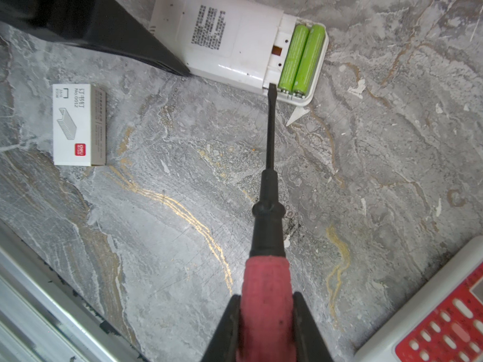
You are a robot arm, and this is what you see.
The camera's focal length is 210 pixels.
Give me the longest visible dimension of the small box. 57 mm
How far is the small box at column 79, row 126 from the table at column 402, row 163? 243 mm
In this picture, how far from the camera is the small box? 157 mm
